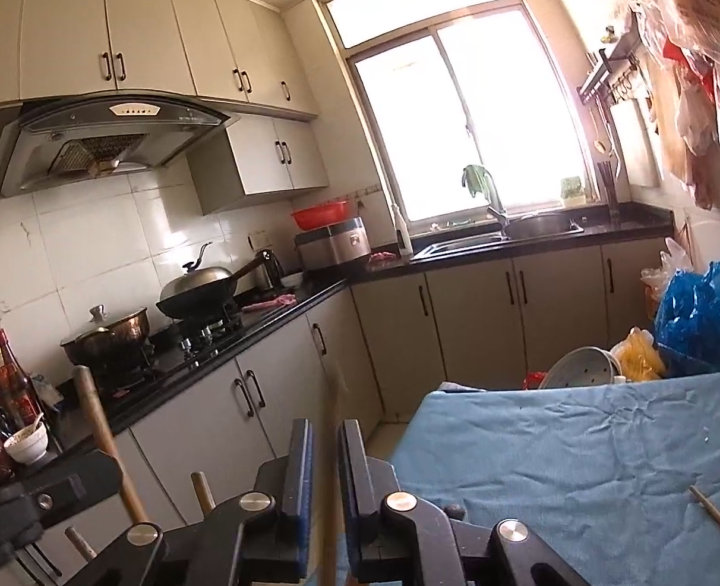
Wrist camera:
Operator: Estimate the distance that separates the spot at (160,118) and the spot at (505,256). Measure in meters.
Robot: The distance is about 1.313 meters.
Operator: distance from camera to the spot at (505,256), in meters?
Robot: Looks like 1.326 meters.
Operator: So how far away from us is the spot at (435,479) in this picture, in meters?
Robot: It's about 0.371 meters away.
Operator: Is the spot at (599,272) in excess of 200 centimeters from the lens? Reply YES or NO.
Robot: NO
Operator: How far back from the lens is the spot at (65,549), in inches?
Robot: It's about 16.7 inches away.
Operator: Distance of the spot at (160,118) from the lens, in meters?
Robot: It's 0.961 meters away.
